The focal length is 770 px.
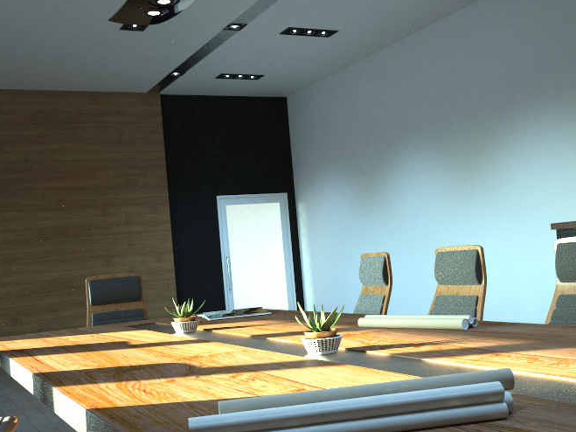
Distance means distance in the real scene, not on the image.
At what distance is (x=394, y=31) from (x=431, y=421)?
8352mm

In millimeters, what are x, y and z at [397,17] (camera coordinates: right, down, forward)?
(1232, -2226, 8755)

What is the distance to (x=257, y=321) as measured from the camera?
432 cm

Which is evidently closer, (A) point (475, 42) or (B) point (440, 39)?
(A) point (475, 42)

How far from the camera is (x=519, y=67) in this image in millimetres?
7815

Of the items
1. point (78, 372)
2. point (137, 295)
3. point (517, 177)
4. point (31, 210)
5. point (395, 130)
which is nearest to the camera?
point (78, 372)

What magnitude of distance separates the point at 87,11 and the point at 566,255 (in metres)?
5.80

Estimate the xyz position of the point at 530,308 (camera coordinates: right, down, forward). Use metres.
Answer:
(2.49, 0.95, 7.83)

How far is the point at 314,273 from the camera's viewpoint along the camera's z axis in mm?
12069

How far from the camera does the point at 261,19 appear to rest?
27.7 ft

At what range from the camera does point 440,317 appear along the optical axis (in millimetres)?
3138

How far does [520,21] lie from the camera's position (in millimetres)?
7776

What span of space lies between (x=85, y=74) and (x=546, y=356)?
8993mm

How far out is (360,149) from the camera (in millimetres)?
10649

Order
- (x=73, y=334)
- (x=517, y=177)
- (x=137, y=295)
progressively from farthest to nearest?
(x=517, y=177)
(x=137, y=295)
(x=73, y=334)

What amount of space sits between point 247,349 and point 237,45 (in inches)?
272

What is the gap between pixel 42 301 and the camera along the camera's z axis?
34.8ft

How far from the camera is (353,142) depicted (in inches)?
425

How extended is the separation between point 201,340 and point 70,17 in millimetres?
5380

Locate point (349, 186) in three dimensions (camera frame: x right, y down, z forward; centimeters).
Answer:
(87, -41, 1097)

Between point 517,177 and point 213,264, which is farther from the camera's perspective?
point 213,264

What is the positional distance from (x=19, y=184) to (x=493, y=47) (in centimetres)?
643

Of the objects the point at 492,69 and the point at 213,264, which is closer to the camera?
the point at 492,69
